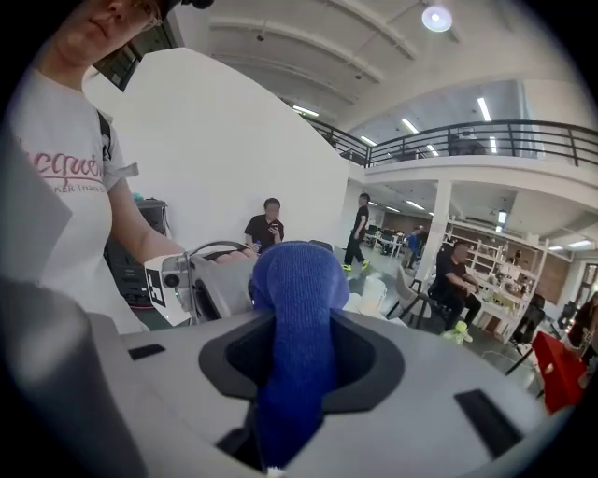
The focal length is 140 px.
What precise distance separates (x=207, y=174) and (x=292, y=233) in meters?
1.393

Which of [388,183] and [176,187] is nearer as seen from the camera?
[176,187]

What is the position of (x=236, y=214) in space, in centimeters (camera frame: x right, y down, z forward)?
(-83.6, -33.5, 170.8)

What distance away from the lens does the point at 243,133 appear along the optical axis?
1.486 m

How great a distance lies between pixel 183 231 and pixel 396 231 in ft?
24.538

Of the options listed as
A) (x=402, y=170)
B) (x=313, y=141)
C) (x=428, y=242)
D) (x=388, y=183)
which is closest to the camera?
(x=313, y=141)

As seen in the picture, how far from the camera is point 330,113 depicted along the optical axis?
5056mm

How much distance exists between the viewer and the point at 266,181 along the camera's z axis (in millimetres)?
1765

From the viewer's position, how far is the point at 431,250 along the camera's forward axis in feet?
7.081

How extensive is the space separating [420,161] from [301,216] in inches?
114.51

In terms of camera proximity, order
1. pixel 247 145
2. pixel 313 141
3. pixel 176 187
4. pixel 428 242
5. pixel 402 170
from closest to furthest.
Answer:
1. pixel 176 187
2. pixel 247 145
3. pixel 313 141
4. pixel 428 242
5. pixel 402 170

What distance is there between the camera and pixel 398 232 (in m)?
5.643

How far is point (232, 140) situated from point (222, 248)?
1.398 m

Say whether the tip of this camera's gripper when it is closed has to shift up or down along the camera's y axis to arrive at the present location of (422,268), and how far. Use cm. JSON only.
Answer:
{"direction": "down", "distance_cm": 51.0}

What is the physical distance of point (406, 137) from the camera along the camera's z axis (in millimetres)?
2687

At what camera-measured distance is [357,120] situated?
424.9cm

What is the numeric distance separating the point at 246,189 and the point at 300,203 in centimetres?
77.6

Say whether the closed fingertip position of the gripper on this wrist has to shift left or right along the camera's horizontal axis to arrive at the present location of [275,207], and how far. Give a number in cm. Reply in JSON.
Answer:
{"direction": "left", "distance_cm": 31.7}

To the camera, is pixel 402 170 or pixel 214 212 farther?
pixel 402 170

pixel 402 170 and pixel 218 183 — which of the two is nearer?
pixel 218 183

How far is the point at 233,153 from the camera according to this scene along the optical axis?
4.940 ft

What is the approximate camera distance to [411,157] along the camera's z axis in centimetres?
288.9

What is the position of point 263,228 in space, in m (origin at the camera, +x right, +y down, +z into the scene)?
(-0.466, -0.147, 1.701)

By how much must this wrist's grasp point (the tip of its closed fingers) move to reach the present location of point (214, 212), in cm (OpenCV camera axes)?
(-108.4, -40.1, 147.7)

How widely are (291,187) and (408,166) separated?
2833 mm

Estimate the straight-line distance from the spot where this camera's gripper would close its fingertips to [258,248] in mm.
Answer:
1420

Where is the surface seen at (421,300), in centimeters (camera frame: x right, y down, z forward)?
(113.7, 56.9, 103.8)
